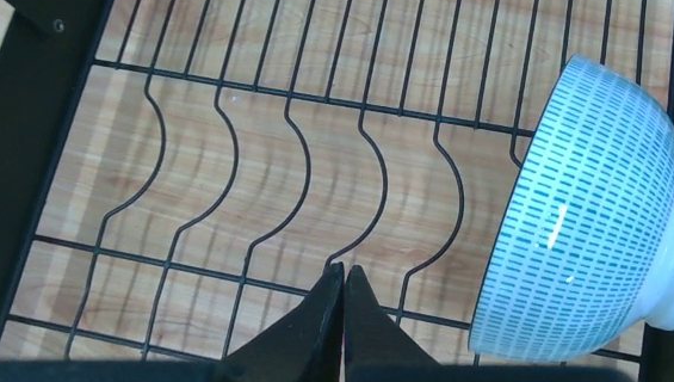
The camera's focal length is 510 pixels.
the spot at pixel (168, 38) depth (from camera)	28.7 centimeters
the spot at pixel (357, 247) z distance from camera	25.0 centimeters
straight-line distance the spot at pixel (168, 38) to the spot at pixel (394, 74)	12.5 centimeters
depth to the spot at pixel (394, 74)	26.8 centimeters
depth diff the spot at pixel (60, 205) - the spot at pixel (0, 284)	4.1 centimeters
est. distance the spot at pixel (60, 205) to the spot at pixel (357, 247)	15.6 centimeters
